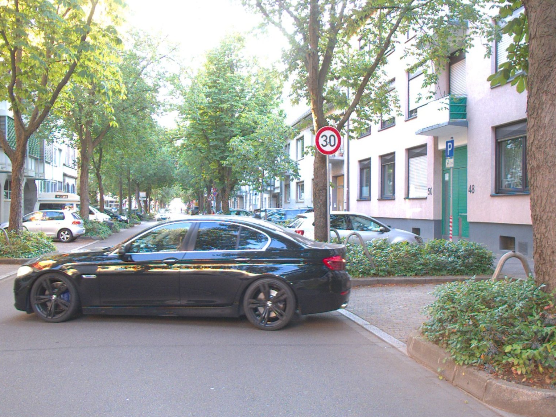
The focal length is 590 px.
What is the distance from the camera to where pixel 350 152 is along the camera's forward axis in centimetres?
3149

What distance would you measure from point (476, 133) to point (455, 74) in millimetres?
3559

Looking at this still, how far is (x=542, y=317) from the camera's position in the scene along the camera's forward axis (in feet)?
17.5

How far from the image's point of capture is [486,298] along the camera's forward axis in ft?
18.5

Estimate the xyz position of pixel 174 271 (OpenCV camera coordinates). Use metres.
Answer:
(-1.36, 0.78, 7.67)

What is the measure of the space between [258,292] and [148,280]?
1.49 metres

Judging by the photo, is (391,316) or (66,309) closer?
(66,309)

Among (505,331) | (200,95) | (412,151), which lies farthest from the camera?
(200,95)

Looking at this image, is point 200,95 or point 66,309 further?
point 200,95

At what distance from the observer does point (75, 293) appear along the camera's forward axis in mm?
7856

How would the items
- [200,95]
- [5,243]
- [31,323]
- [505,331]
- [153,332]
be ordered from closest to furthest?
[505,331]
[153,332]
[31,323]
[5,243]
[200,95]

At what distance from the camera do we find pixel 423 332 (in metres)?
6.60

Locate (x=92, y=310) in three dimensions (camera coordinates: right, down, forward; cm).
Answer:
(-250, 131, 781)

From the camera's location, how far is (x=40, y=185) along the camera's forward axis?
44.9m

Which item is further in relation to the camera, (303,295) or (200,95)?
(200,95)

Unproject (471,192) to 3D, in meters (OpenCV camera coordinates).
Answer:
(6.09, -0.48, 18.70)

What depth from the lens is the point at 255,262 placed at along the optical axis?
766 cm

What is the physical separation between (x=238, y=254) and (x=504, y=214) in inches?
443

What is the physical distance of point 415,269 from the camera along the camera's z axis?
12.6m

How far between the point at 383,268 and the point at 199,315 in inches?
221

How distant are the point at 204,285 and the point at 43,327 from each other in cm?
225

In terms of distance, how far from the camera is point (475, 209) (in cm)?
1840

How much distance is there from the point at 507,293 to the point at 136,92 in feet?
84.1
